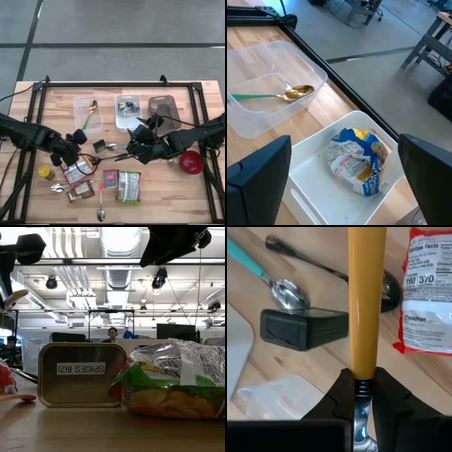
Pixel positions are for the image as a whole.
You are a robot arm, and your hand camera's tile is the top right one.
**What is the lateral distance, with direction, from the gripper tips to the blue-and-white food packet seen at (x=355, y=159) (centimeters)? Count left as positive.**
-2.9

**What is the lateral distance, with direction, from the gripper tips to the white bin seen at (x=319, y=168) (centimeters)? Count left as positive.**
3.0

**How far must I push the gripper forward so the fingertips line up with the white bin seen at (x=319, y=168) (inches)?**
8.0

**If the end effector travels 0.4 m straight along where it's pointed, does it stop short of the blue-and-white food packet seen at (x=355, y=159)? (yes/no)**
No

